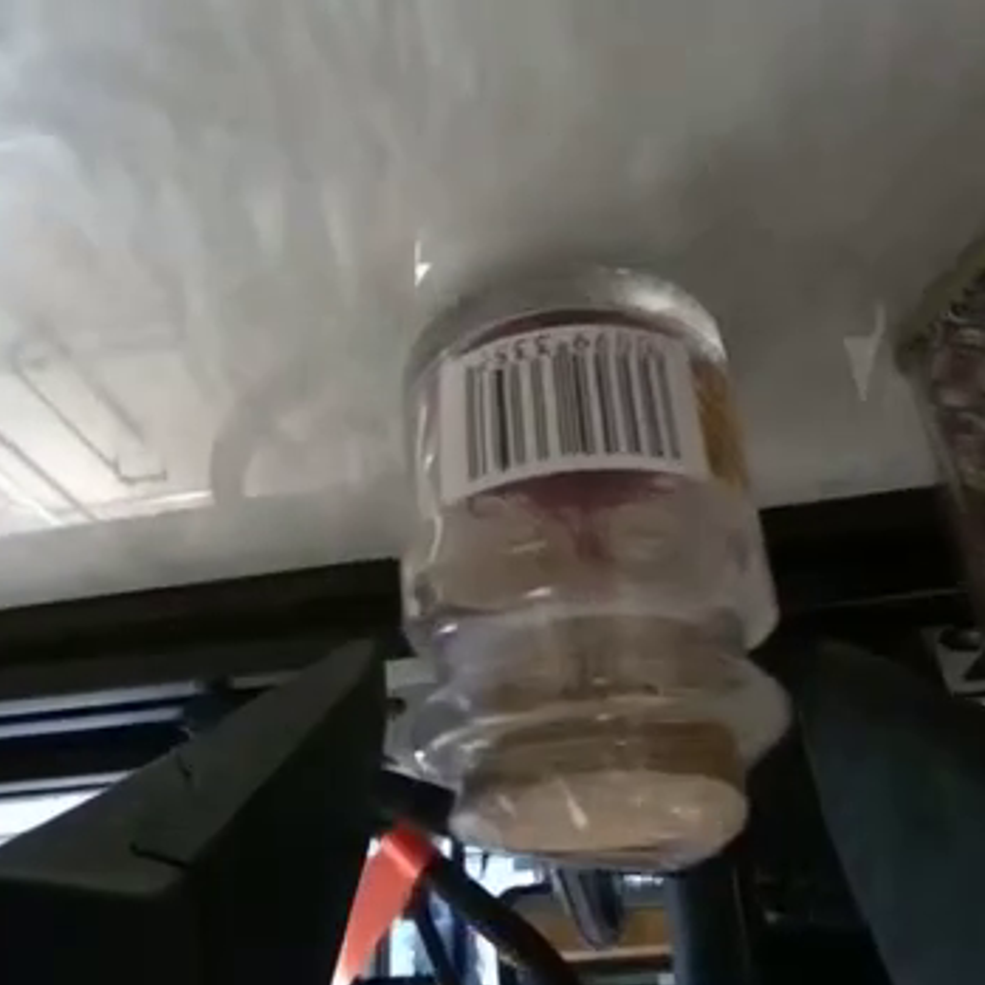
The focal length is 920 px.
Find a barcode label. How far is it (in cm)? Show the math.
Position in the image: (565, 399)
Edge pixels: (439, 421), (692, 395)
Apparent size = √((692 − 439)² + (421 − 395)²) = 254 px
Real size ≈ 2.7 cm
Depth = focal length × real size / apparent size = 920 × 2.7 / 254 = 9.8 cm
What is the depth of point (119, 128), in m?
0.09
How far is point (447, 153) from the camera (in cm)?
9.3
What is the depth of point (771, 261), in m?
0.11
